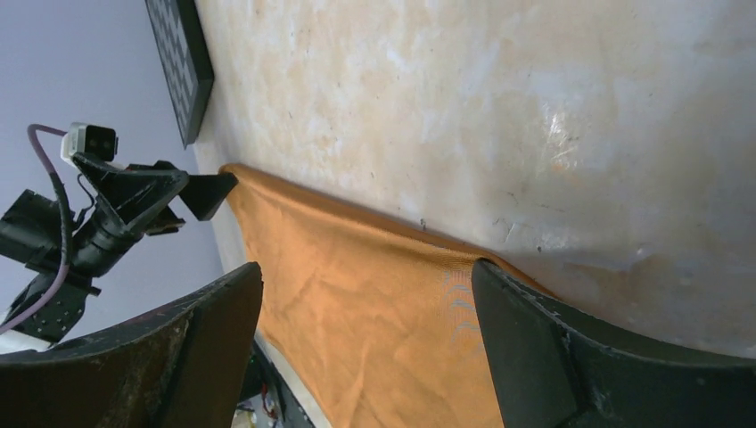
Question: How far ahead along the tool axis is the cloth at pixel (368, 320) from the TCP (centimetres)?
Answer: 3.0 cm

